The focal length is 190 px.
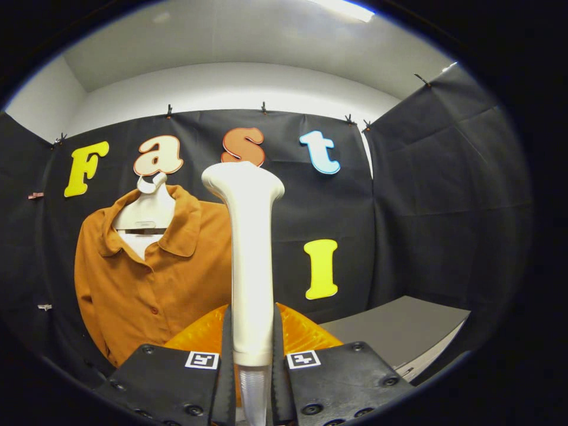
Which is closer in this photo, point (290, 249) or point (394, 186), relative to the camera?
point (290, 249)

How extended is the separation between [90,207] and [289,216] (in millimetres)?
915

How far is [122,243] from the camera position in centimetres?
26.3

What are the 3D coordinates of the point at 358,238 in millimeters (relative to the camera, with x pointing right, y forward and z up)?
(384, 927, -144)

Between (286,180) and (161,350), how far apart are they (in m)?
0.848

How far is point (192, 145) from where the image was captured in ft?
2.495

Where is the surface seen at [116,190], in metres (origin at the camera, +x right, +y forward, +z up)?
(-0.708, 0.594, 0.123)

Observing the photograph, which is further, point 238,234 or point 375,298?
point 375,298

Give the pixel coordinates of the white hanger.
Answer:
(145, 213)

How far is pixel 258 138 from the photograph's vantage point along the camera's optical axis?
86.2 cm

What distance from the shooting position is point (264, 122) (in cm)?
89.8

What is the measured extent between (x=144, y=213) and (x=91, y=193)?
63.2cm

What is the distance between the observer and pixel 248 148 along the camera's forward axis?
83.7 cm

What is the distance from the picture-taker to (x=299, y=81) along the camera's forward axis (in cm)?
110.9

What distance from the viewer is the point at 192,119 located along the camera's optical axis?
0.785 metres

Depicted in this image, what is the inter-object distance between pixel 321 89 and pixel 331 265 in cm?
136.1

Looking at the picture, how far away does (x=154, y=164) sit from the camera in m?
0.678

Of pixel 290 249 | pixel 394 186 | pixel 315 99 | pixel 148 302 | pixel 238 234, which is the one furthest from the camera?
pixel 315 99
